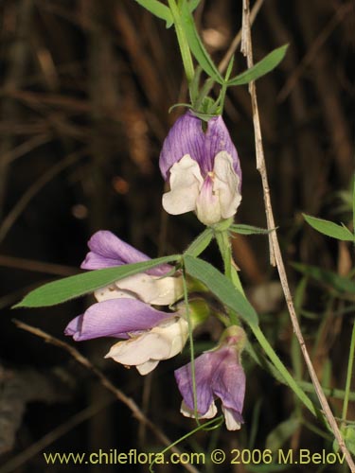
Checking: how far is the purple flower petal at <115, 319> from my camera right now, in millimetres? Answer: It's roughly 283 millimetres from the lens.
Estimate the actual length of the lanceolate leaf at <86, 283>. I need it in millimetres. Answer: 37 millimetres, roughly.
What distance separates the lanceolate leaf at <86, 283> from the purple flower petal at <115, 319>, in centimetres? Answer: Looks like 2.6 centimetres.
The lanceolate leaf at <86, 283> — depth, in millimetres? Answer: It's roughly 260 millimetres from the lens.
